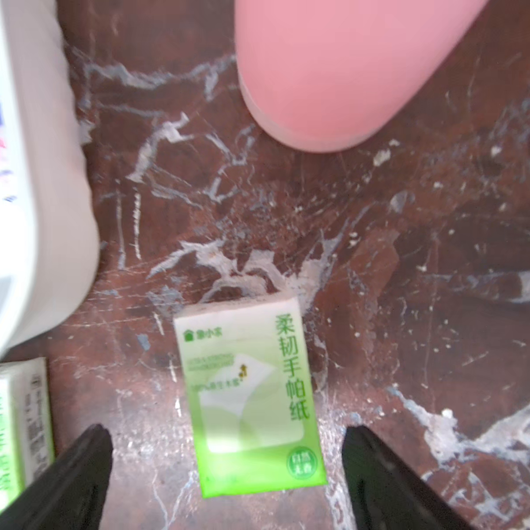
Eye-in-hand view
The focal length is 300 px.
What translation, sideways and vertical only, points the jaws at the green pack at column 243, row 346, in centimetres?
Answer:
right 0.6; up 0.6
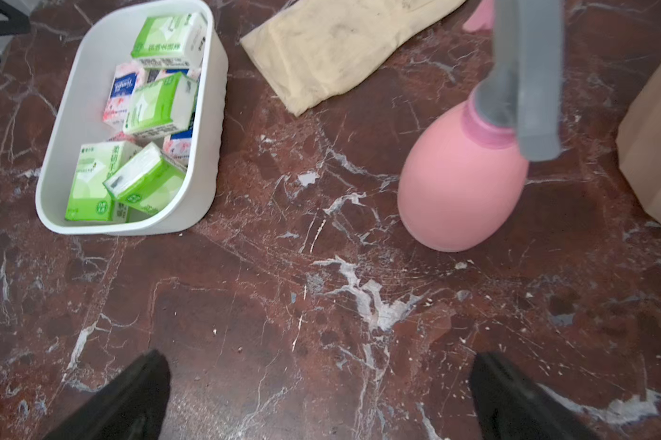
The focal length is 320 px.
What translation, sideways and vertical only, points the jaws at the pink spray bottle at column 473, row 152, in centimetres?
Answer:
right 7.9; up 2.6
